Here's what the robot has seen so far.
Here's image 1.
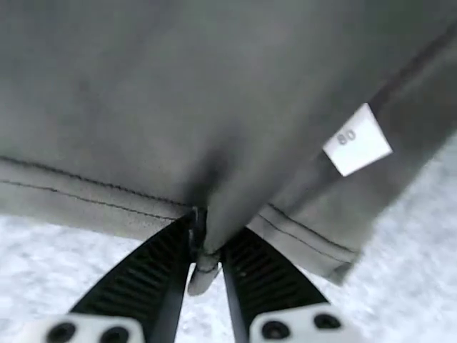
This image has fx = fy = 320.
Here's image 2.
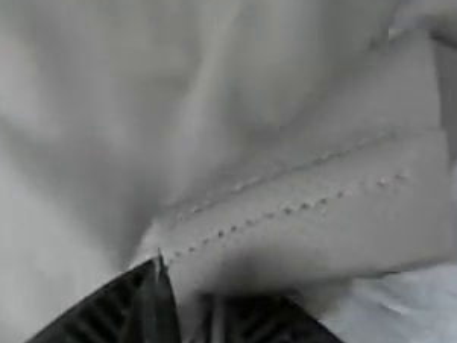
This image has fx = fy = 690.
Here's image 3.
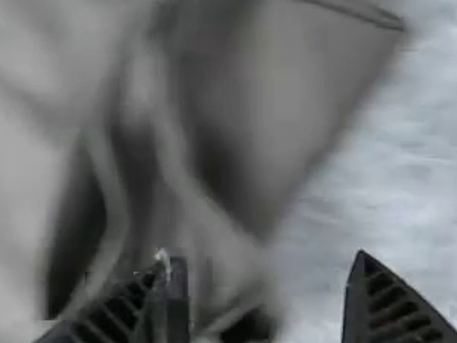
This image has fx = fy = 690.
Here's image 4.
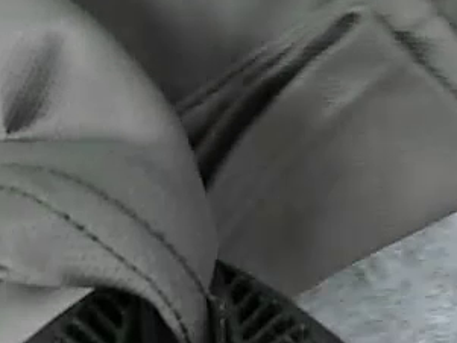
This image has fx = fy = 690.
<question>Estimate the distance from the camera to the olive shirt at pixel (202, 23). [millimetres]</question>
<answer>200</answer>
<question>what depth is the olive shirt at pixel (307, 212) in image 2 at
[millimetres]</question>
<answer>123</answer>
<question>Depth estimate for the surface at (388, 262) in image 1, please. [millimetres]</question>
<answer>164</answer>
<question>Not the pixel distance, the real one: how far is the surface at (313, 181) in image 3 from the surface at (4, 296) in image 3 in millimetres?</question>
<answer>99</answer>
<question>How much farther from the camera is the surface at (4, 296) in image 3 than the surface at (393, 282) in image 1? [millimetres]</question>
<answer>35</answer>
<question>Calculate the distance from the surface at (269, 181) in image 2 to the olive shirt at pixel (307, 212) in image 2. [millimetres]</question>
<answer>9</answer>
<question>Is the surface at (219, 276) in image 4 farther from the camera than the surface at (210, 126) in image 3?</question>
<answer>Nope.</answer>
